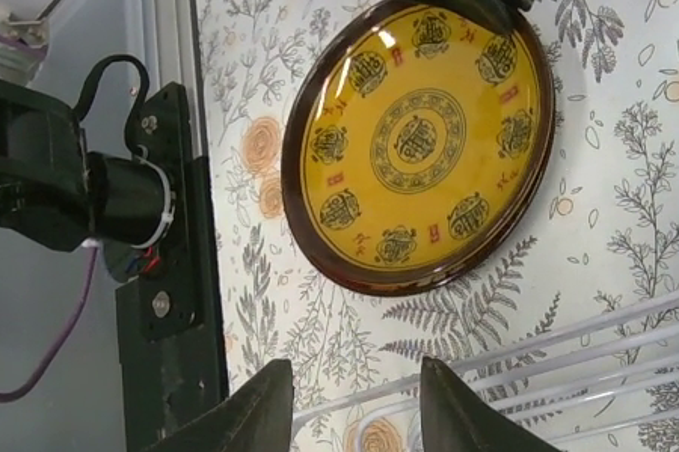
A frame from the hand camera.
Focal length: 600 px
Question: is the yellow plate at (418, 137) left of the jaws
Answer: no

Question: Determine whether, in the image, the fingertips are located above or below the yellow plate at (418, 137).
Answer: below

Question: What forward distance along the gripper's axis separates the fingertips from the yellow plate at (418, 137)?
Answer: 17.7 cm

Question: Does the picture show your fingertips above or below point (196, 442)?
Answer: above

